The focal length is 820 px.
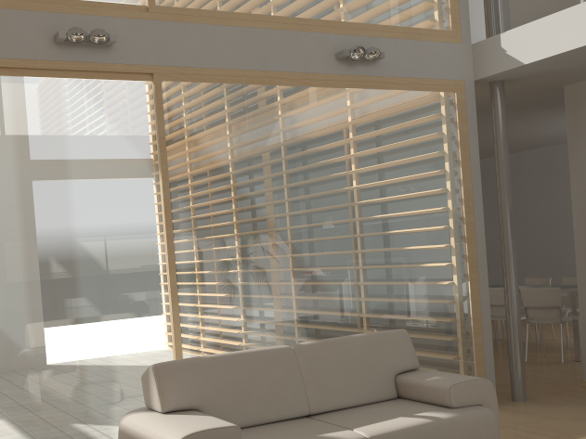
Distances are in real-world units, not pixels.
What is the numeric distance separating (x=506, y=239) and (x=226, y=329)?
264cm

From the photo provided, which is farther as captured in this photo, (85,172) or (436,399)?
(85,172)

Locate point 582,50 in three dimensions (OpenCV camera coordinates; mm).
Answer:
(2097, -1220, 6006)

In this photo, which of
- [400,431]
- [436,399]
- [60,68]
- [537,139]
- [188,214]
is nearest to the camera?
[400,431]

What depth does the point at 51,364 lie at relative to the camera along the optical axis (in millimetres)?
5065

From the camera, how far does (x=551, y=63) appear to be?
21.0 ft

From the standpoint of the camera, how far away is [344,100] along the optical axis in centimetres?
622

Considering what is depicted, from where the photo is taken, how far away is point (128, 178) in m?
5.39

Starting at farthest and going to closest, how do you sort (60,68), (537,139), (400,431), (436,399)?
(537,139)
(60,68)
(436,399)
(400,431)

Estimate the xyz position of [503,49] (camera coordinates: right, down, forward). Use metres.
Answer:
(1.66, -1.33, 6.54)

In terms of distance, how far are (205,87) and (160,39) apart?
432 millimetres

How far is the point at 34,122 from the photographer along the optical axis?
5.13m

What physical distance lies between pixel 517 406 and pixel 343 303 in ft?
5.92

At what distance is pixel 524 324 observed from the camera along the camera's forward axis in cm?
1261

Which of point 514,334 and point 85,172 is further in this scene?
point 514,334

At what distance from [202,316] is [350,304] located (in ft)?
3.90

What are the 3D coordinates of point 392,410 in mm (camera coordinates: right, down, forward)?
(586, 1129, 4799)

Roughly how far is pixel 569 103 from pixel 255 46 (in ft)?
10.2

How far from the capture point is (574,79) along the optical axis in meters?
7.13

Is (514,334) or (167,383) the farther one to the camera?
(514,334)

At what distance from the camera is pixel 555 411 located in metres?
6.36

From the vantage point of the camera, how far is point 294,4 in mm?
6065

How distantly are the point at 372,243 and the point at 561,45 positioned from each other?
1.98m
